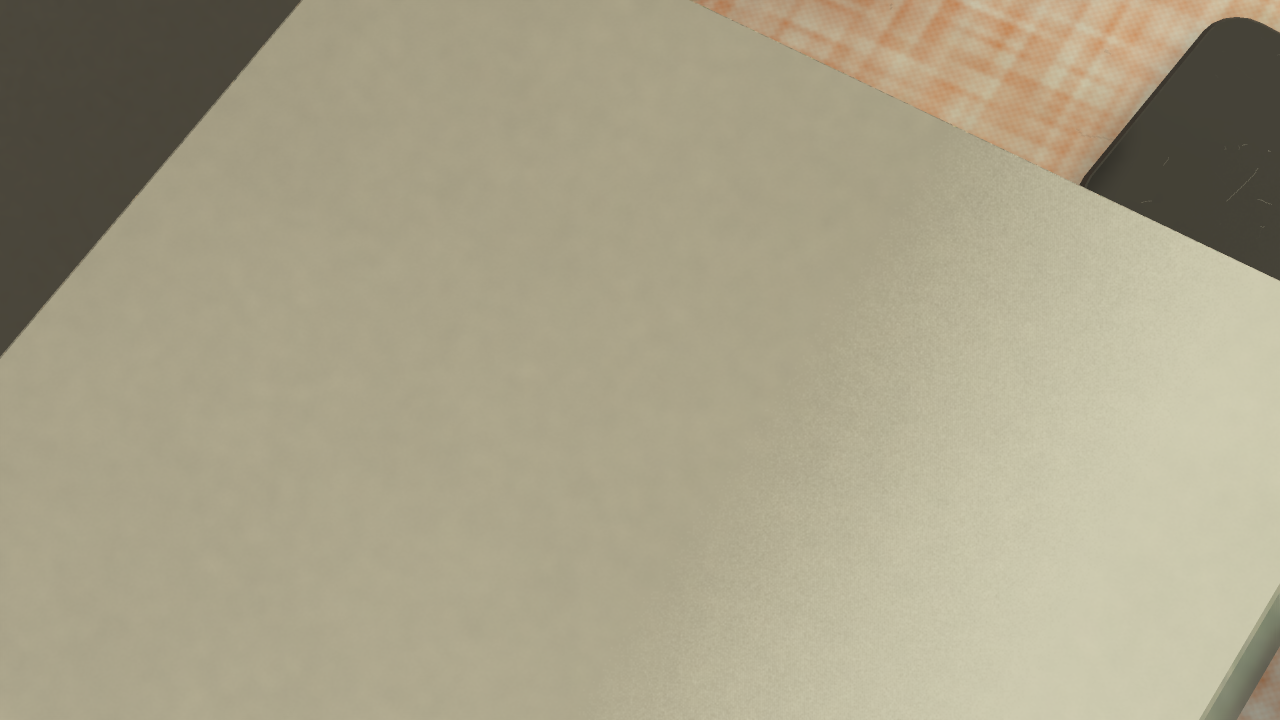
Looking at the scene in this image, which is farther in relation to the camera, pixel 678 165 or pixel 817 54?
pixel 817 54

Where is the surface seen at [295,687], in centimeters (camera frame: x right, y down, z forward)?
(-6.8, 6.5, 69.1)

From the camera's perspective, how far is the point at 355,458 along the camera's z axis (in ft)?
2.359

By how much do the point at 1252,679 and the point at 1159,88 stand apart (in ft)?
0.518

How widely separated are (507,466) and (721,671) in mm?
64

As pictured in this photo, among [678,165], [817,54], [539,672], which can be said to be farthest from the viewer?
[817,54]

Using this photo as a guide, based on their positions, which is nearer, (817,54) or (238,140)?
(238,140)

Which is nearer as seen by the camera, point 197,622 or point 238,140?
point 197,622

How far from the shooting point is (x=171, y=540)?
2.327 ft

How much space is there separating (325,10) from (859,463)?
0.166 m

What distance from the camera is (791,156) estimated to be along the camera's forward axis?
75.8cm

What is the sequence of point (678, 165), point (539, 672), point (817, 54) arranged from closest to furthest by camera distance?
point (539, 672) → point (678, 165) → point (817, 54)

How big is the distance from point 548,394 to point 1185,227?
163 mm

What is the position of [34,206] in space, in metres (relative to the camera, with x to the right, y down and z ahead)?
(-0.207, -0.053, 1.197)

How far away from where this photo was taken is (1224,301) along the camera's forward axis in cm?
73.6

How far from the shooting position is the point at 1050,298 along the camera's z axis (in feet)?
2.419

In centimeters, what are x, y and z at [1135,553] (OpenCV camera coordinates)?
(10.0, 3.9, 70.4)

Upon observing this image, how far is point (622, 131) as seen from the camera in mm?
763

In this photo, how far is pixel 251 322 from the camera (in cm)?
73.7

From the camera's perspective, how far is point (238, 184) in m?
0.757

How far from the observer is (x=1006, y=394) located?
725mm

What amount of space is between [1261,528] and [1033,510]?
0.151 feet
